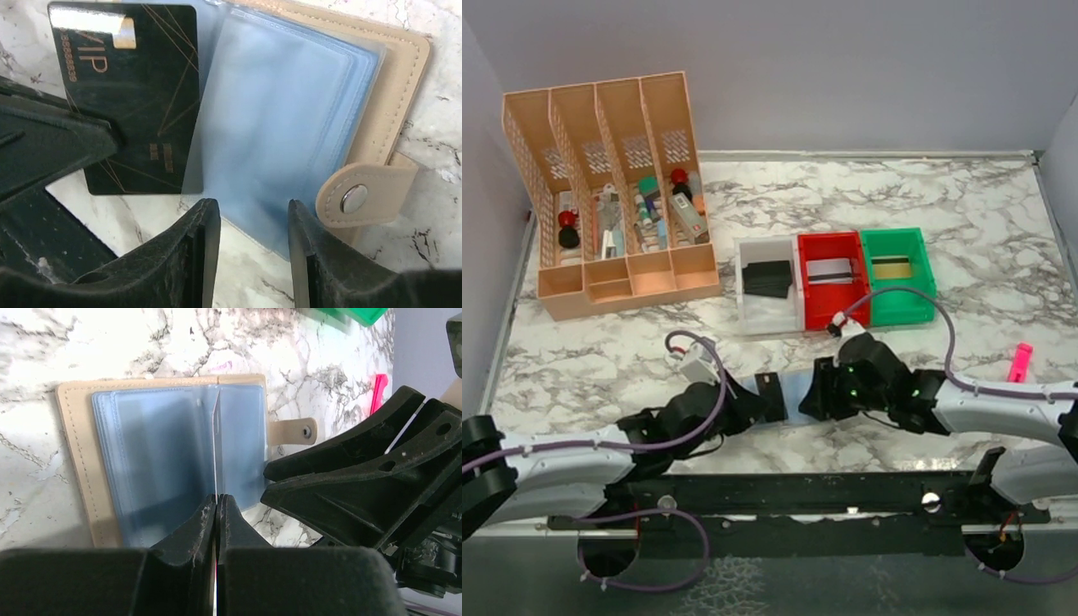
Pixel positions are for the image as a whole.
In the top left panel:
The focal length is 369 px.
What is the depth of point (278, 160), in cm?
15.3
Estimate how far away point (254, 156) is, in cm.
15.9
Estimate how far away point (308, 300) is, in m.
0.08
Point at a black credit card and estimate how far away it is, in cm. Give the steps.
Position in the image: (133, 96)
Endpoints: (123, 3), (125, 193)
Apparent span = √((125 - 123)² + (193 - 3)²) = 190 px
Actual span ≈ 8.1 cm
Depth = focal length × actual span / apparent span = 369 × 8.1 / 190 = 15.7 cm
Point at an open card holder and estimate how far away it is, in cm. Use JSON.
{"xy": [403, 66], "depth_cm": 13.1}
